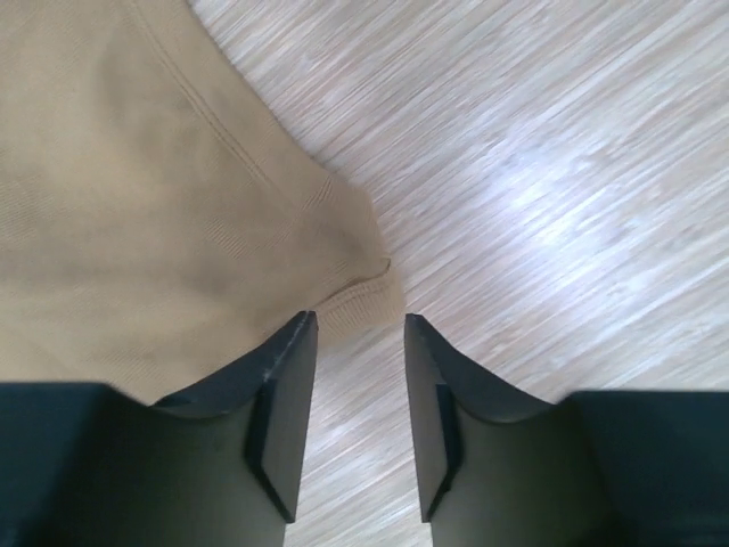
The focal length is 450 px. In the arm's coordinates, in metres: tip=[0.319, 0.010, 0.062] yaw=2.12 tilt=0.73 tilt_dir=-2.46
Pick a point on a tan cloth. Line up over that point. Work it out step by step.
Tan cloth: at (171, 227)
Where the gripper would land: (372, 297)
Error right in the picture ≈ -0.090 m
Error up in the picture ≈ 0.031 m
Picture right, in the arm's axes = (cos(yaw), sin(yaw)) = (cos(2.12), sin(2.12)) = (-0.522, 0.853)
Picture up, in the arm's axes = (-sin(yaw), cos(yaw)) = (-0.853, -0.522)
Move = error right × picture right + error up × picture up = -0.090 × (-0.522, 0.853) + 0.031 × (-0.853, -0.522) = (0.021, -0.093) m
Goal = tip + move = (0.319, 0.010) + (0.021, -0.093) = (0.340, -0.083) m
Distance to move = √(0.021² + (-0.093)²) = 0.095 m
Lined up before moving (within 0.02 m)? 0.095 ≥ 0.02, so no
